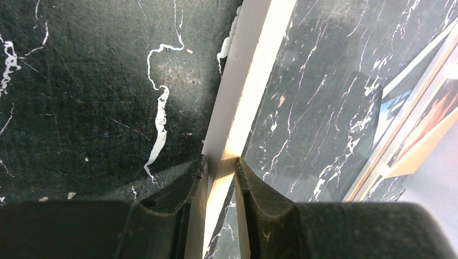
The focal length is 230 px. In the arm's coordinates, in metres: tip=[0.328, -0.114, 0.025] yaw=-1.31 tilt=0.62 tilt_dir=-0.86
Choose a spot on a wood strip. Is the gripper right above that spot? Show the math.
Wood strip: at (264, 14)
Going straight down, the gripper lands at: (211, 149)
Offset right in the picture ≈ 0.020 m
Offset up in the picture ≈ 0.083 m
Picture right, in the arm's axes = (cos(yaw), sin(yaw)) = (cos(-1.31), sin(-1.31)) = (0.258, -0.966)
Picture up, in the arm's axes = (-sin(yaw), cos(yaw)) = (0.966, 0.258)
Move = offset right × picture right + offset up × picture up = 0.020 × (0.258, -0.966) + 0.083 × (0.966, 0.258) = (0.085, 0.002) m
Goal = tip + move = (0.328, -0.114) + (0.085, 0.002) = (0.413, -0.112) m
Distance to move = √(0.085² + 0.002²) = 0.085 m
Lined up (within 0.02 m)? 0.085 ≥ 0.02, so no
